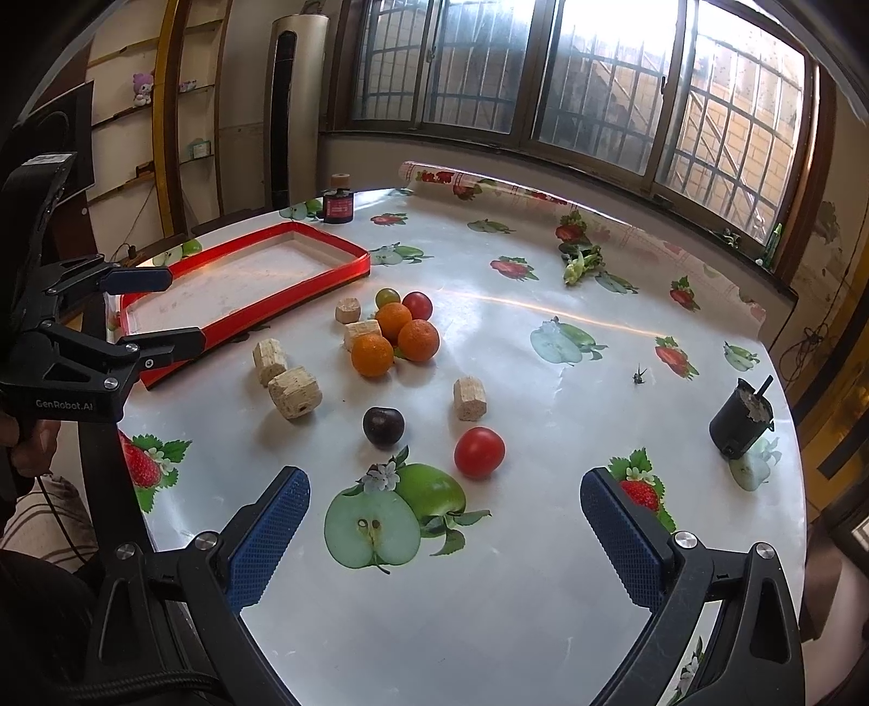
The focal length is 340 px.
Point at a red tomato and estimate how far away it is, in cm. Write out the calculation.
Location: (481, 449)
Opposite edges: (460, 470), (497, 434)
Span in pixels = √((497 - 460)² + (470 - 434)²) = 52 px
Actual span ≈ 3.4 cm
Depth = focal length × actual span / span in pixels = 340 × 3.4 / 52 = 22.2 cm
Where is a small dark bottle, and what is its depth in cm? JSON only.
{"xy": [339, 197], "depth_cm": 51.6}
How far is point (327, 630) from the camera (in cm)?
13.2
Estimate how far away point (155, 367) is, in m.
0.122
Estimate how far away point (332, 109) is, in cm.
161.6
